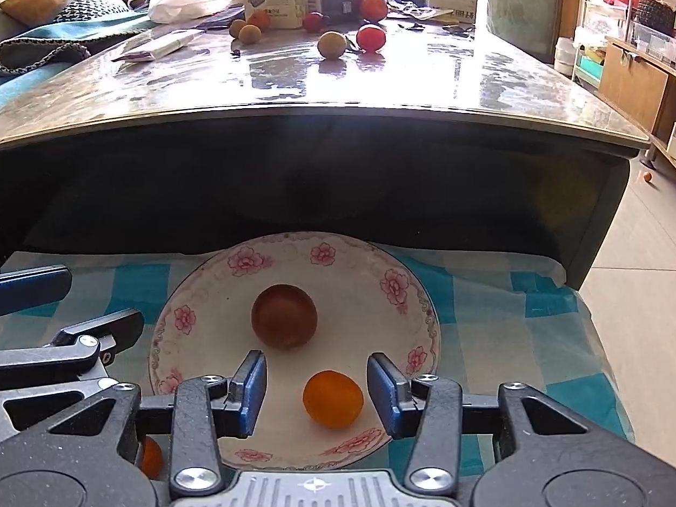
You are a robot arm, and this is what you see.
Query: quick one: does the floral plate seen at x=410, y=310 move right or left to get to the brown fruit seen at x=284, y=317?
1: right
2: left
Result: 2
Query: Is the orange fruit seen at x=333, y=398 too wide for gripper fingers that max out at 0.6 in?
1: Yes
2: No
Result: 1
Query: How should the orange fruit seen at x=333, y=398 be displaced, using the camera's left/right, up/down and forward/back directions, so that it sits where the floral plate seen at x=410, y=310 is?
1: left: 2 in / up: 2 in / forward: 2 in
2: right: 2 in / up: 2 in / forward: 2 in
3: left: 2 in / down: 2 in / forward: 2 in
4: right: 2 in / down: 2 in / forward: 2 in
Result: 2
